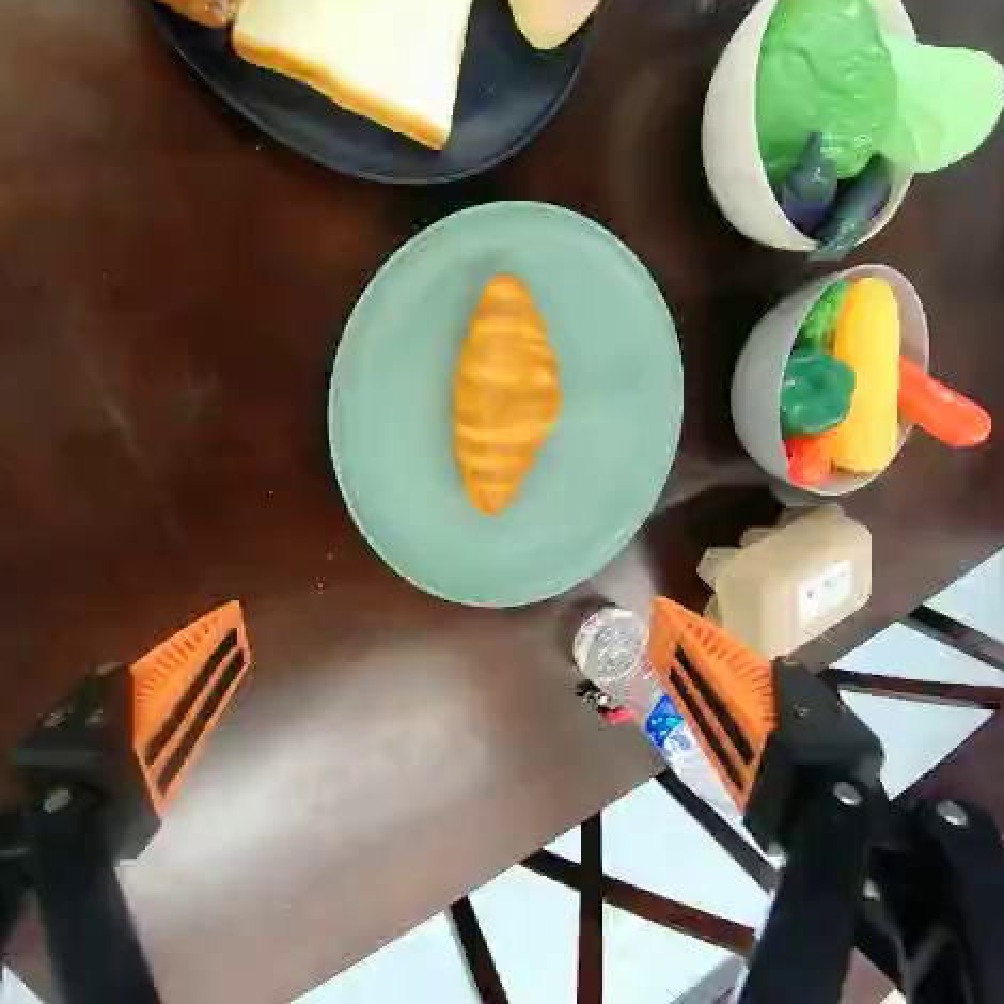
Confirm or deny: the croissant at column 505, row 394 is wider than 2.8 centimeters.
Yes.
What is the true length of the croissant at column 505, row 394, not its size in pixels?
Around 13.9 centimeters long.
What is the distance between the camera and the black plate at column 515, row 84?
Roughly 29.5 centimeters from the viewpoint.
